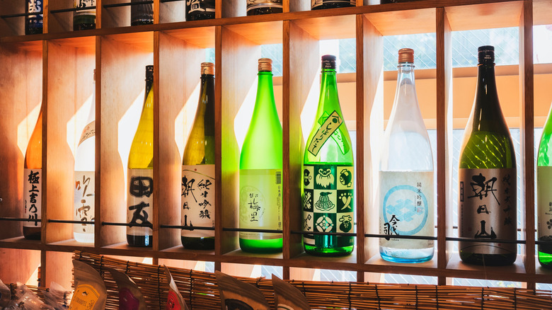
- Can you estimate how wide the tall glass bottle at column 487, row 175 actually is? Round it.
- About 0.1 m across.
- Depth estimate for the tall glass bottle at column 487, row 175, please. Round it.
- Approximately 1.3 m.
- Ignore everything else; how wide is the clear frosted bottle at column 406, row 173? Round it.
- roughly 0.1 m
- Report the depth value at the clear frosted bottle at column 406, row 173. Round it.
- Its depth is about 1.4 m.
- How long is the clear frosted bottle at column 406, row 173 please? Round it.
- Maybe 0.4 m.
